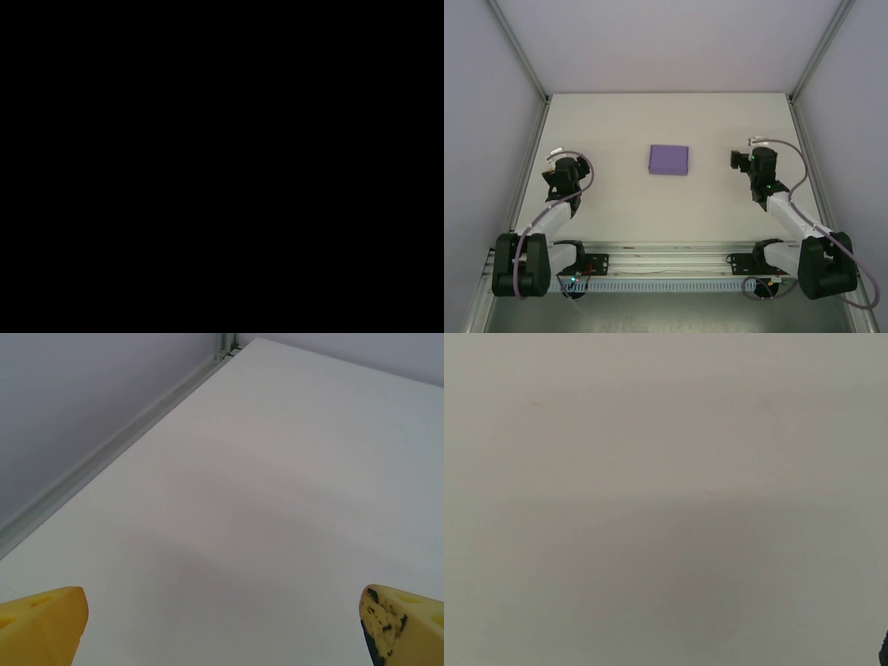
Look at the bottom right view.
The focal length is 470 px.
I need to know which of the spot at pixel (617, 566) and the spot at pixel (855, 385) is farther from the camera. the spot at pixel (855, 385)
What's the distance from my viewpoint to the spot at pixel (743, 471)? 28.9 cm
Straight-line distance, the spot at pixel (635, 370) to the spot at pixel (788, 428)? 11.4 cm
Please tell me the depth of the spot at pixel (549, 410) as seen from the camera. 29.7 cm
The spot at pixel (491, 340) is how far from the camera? 32.5 cm
What's the distance to the spot at pixel (635, 370) from the camera position? 32.5 cm
What's the camera depth reading for the spot at pixel (788, 428)? 31.2 cm
What's the as-the-crow-flies distance from the spot at pixel (617, 566) to the spot at pixel (855, 385)? 22.4 cm
